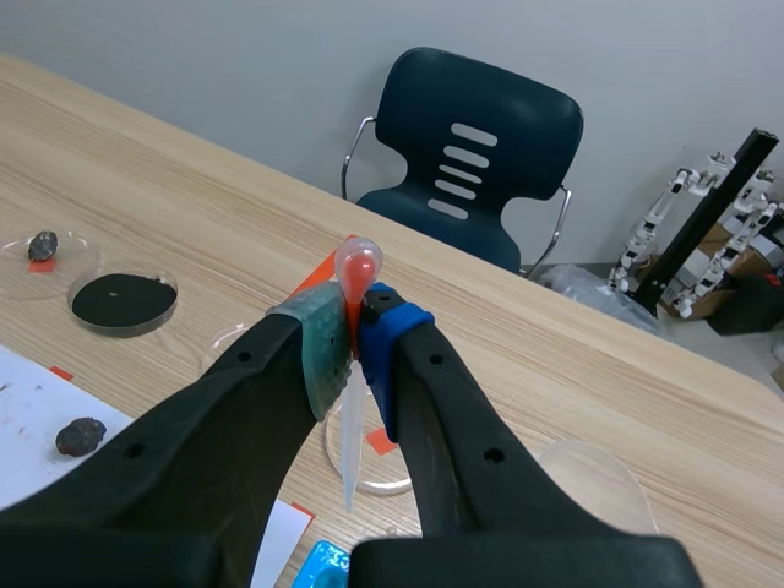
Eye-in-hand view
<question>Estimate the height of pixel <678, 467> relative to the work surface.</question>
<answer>0.0 cm.</answer>
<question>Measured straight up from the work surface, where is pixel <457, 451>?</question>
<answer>29.2 cm.</answer>
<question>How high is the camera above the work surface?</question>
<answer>34.9 cm.</answer>
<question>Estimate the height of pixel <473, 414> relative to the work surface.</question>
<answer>29.1 cm.</answer>
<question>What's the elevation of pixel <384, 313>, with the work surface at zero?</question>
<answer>27.7 cm.</answer>
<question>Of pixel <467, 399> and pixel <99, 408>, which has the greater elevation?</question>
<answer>Pixel <467, 399>.</answer>
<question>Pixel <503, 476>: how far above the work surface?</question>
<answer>29.5 cm.</answer>
